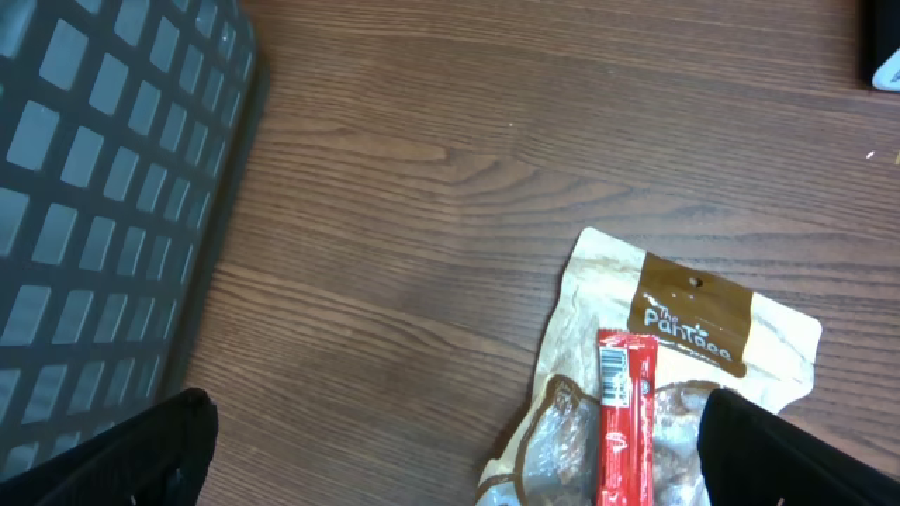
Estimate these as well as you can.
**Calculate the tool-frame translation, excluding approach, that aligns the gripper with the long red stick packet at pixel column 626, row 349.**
Right: 102 millimeters, down: 93 millimeters.

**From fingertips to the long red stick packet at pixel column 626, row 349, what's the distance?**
About 198 millimeters.

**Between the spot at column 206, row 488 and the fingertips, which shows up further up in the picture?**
The fingertips.

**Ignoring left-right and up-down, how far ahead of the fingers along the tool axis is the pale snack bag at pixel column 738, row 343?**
About 147 millimeters.

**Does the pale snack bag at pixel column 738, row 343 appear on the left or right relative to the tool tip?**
Right.

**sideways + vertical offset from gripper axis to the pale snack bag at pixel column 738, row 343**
Right: 171 millimeters, down: 93 millimeters.

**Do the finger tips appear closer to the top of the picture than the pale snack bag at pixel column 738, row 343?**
No.

